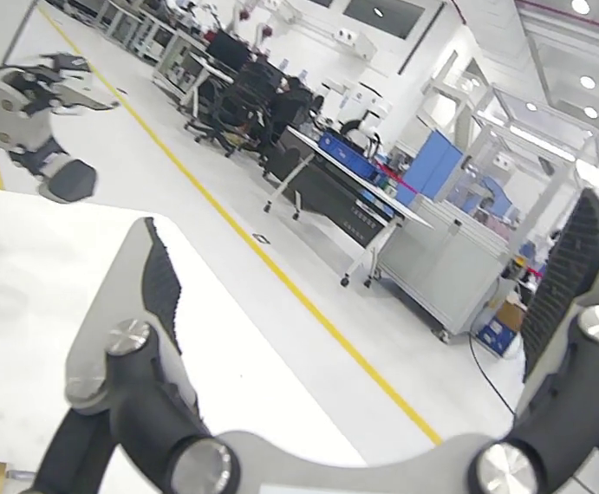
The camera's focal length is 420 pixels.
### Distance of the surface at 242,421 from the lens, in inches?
20.8

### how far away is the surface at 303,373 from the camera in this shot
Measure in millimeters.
1973

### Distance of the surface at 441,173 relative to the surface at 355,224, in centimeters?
93.9

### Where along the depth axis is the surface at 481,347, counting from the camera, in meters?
3.544

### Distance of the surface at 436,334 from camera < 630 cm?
yes

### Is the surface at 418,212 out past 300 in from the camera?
no

